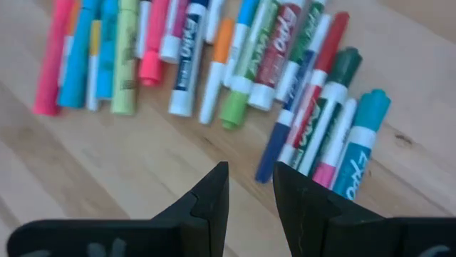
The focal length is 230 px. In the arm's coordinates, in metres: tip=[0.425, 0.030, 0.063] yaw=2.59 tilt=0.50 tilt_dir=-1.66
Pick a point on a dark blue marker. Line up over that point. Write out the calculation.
Dark blue marker: at (279, 141)
Spot straight below the gripper: (264, 161)
Gap right in the image ≈ 0.012 m
Gap up in the image ≈ 0.015 m
Image right, in the arm's axes = (cos(yaw), sin(yaw)) = (cos(2.59), sin(2.59)) = (-0.852, 0.524)
Image up, in the arm's axes = (-sin(yaw), cos(yaw)) = (-0.524, -0.852)
Move = gap right * image right + gap up * image up = 0.012 * (-0.852, 0.524) + 0.015 * (-0.524, -0.852) = (-0.018, -0.006) m
New position = tip + move = (0.425, 0.030) + (-0.018, -0.006) = (0.407, 0.024) m
Length of the move = sqrt((-0.018)^2 + (-0.006)^2) = 0.019 m
Lined up before moving (within 0.02 m)? 0.019 < 0.02, so yes
